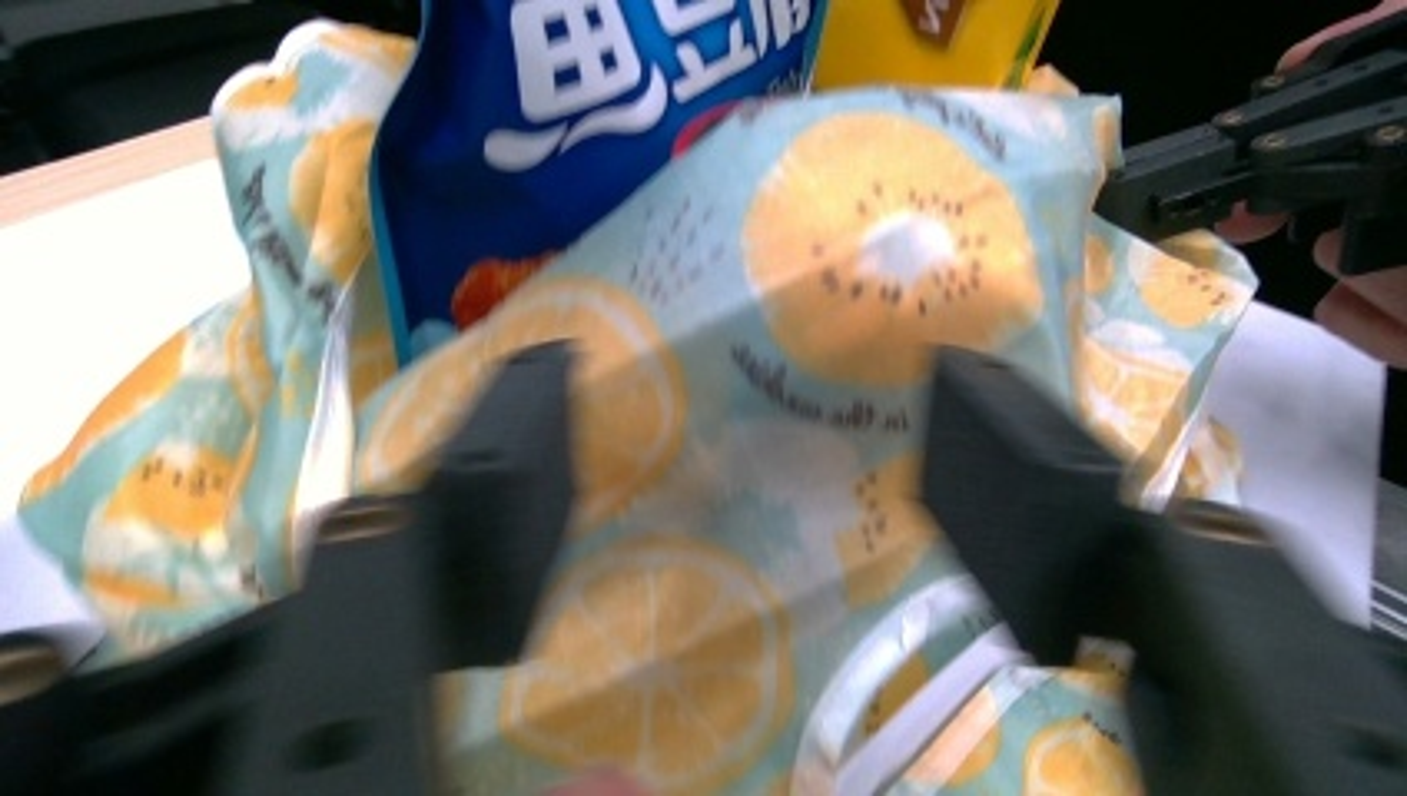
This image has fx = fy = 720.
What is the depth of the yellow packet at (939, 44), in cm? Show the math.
Actual size ≈ 4.7 cm
Edges: (821, 44), (1040, 44)
Apparent size = 1040 − 821 = 219 px
Distance = focal length × actual size / apparent size = 720 × 4.7 / 219 = 15.5 cm
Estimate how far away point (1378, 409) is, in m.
0.29
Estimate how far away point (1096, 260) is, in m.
0.20
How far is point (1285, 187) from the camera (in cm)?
19.3
